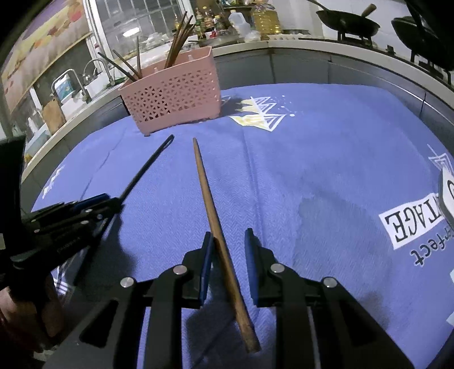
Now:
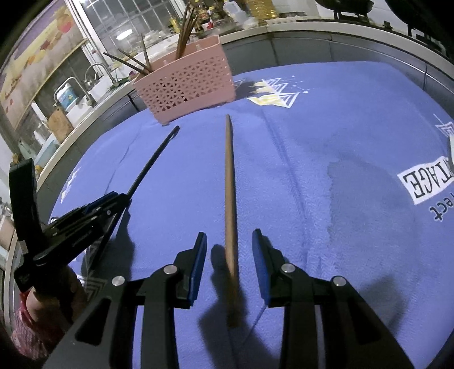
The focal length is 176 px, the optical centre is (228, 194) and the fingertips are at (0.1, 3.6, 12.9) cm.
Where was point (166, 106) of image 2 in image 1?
[149, 116]
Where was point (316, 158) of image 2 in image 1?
[289, 193]
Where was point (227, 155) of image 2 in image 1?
[200, 178]
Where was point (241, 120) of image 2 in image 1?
[218, 140]
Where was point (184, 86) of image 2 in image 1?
[168, 98]
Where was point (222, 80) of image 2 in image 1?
[206, 95]
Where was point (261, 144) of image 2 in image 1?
[234, 170]
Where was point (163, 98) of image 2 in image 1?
[147, 107]
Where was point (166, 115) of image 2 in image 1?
[148, 126]
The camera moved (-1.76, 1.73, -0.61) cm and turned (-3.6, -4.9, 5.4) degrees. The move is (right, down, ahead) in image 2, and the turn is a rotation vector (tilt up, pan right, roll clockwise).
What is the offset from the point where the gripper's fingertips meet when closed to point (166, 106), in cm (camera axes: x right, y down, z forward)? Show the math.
Match in image 1: (149, 116)
Lens distortion: too large to triangulate
Depth ≈ 26.7 cm
Right of the camera ≈ -10.9 cm
Down from the camera ≈ -15.5 cm
From the fingertips = (right, down, depth) - fingertips = (-10.9, -15.5, 26.7) - (0.1, 3.6, 12.9) = (-11.0, -19.1, 13.8) cm
Would closing now pinch that exact spot? no
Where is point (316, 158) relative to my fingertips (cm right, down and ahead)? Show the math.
Match in image 1: (289, 193)
Lens distortion: too large to triangulate
Depth ≈ 14.1 cm
Right of the camera ≈ 7.9 cm
Down from the camera ≈ -3.2 cm
From the fingertips = (right, down, depth) - fingertips = (7.9, -3.2, 14.1) - (0.1, 3.6, 12.9) = (7.8, -6.8, 1.2) cm
Would closing now pinch that exact spot? no
